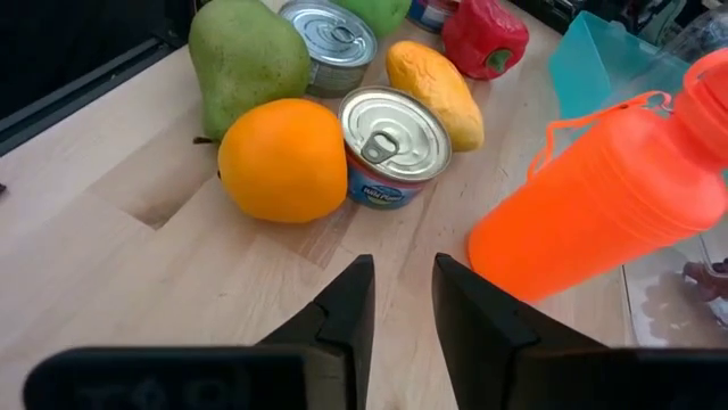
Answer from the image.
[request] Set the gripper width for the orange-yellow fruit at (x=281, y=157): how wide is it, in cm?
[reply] 6.9 cm
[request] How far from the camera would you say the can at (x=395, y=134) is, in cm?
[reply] 25.9 cm
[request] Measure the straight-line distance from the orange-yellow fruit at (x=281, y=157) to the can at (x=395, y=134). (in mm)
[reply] 99 mm
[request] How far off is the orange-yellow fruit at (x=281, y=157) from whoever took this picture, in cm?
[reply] 18.7 cm
